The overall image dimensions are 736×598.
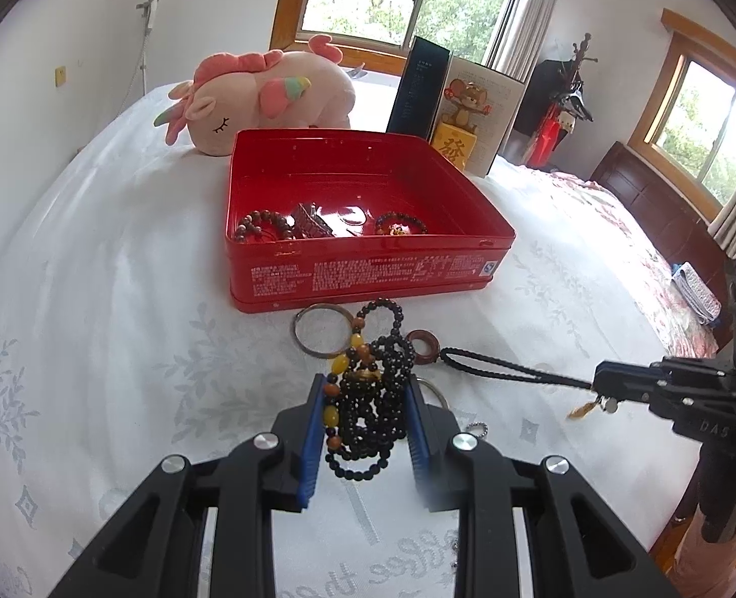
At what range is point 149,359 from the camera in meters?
0.180

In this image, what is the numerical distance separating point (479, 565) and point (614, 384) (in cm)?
16.9

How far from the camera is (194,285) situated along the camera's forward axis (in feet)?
0.758

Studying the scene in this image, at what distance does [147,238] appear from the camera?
0.255m

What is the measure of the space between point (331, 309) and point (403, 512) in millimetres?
159

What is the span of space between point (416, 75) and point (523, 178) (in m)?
0.369

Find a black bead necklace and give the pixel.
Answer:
(382,407)

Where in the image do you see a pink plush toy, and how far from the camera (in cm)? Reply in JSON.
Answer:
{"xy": [262, 103], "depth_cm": 33.9}

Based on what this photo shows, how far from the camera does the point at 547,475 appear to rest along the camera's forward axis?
0.195ft

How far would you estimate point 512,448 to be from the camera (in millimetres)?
192

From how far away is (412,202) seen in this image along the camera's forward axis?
387mm

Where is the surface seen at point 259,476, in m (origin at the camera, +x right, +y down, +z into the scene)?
(-0.027, 0.043, 0.064)

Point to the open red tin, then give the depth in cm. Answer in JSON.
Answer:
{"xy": [363, 275], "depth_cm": 23.3}

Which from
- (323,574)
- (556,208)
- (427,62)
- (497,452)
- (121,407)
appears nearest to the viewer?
(497,452)

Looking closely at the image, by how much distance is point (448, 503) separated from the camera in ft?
0.208

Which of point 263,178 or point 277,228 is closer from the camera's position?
point 277,228

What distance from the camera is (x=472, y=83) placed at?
1.296 ft

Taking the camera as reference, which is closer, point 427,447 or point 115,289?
point 427,447

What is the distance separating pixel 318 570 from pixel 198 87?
51.1 cm

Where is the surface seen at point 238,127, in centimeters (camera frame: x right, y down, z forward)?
(-17.7, -23.7, 35.4)
